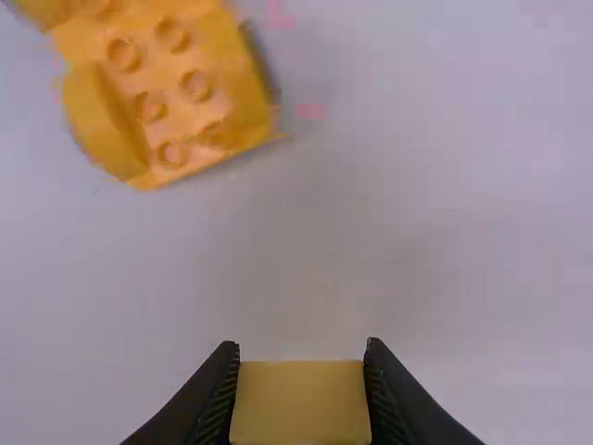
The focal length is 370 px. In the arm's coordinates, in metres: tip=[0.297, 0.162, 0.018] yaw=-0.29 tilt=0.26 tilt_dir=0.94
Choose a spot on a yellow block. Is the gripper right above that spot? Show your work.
Yellow block: at (299, 402)
Spot straight below the gripper: (300, 360)
Offset right in the picture ≈ -0.001 m
Offset up in the picture ≈ -0.003 m
Picture right, in the arm's axes = (cos(yaw), sin(yaw)) = (cos(-0.29), sin(-0.29)) = (0.958, -0.286)
Picture up, in the arm's axes = (-sin(yaw), cos(yaw)) = (0.286, 0.958)
Move = offset right × picture right + offset up × picture up = -0.001 × (0.958, -0.286) + (-0.003) × (0.286, 0.958) = (-0.002, -0.003) m
New position = tip + move = (0.297, 0.162) + (-0.002, -0.003) = (0.295, 0.159) m
Length of the move = √((-0.002)² + (-0.003)²) = 0.004 m
Lined up (within 0.02 m)? 0.004 < 0.02, so yes
